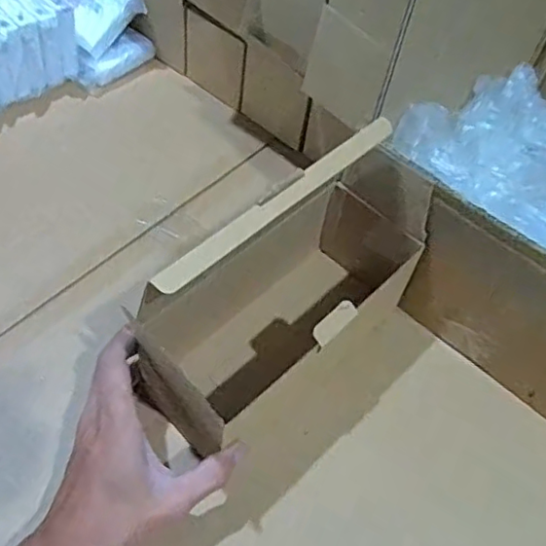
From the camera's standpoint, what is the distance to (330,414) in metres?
0.49

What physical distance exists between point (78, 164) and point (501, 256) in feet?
1.39

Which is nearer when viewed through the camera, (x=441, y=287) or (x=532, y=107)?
(x=441, y=287)

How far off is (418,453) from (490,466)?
0.06m

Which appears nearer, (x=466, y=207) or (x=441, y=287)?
(x=466, y=207)

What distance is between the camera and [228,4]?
0.61 meters

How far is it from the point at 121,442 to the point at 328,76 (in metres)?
0.36

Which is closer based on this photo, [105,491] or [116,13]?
[105,491]

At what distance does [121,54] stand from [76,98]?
0.257ft

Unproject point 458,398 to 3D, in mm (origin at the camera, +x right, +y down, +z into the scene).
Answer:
(150, 101, 513)

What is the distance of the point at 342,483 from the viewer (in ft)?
1.50

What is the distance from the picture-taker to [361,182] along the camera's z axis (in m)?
0.49

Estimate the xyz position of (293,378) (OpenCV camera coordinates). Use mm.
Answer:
(16, 86, 502)

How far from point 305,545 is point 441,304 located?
0.22 m

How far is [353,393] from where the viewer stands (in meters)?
0.50

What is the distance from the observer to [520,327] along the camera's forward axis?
476mm

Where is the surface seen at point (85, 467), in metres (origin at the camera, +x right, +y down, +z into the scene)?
(-0.120, 0.123, 0.378)

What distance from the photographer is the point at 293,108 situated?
63.2 centimetres

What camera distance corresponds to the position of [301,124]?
0.64 m

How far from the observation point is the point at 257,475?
1.495 feet

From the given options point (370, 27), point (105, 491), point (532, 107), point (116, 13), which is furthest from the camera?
point (116, 13)

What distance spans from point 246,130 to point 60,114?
0.717 feet

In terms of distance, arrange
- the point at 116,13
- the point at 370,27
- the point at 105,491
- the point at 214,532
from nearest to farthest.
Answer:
the point at 105,491
the point at 214,532
the point at 370,27
the point at 116,13
